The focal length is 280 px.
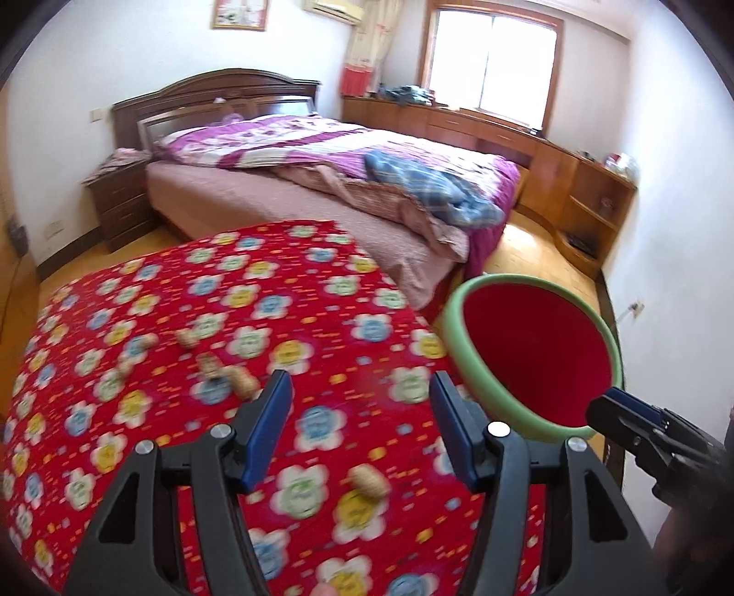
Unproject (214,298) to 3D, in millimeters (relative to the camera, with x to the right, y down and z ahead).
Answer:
(-172, -5, 294)

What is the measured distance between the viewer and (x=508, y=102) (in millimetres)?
2185

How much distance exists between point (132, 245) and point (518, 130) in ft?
10.726

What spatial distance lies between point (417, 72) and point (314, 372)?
363.2cm

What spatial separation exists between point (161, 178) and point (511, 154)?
111.24 inches

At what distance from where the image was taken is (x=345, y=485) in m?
0.165

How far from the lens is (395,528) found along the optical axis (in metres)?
0.142

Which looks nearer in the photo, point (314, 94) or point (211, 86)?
point (211, 86)

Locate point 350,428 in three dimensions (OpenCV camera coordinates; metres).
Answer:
(-0.010, 0.096, 0.201)

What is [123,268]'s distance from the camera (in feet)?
1.036

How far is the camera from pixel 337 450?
0.610 feet

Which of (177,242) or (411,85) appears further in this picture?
(411,85)

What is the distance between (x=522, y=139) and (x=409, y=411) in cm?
280.0

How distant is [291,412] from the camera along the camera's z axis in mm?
205

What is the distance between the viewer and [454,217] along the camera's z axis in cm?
60.5

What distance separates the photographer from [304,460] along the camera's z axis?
17.7 cm

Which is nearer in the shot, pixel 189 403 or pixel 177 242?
pixel 189 403

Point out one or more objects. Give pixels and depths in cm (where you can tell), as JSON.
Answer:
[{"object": "red flowered cloth", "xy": [257, 284], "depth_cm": 32.1}, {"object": "bed", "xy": [348, 183], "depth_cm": 74.0}, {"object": "dark nightstand", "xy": [124, 206]}]
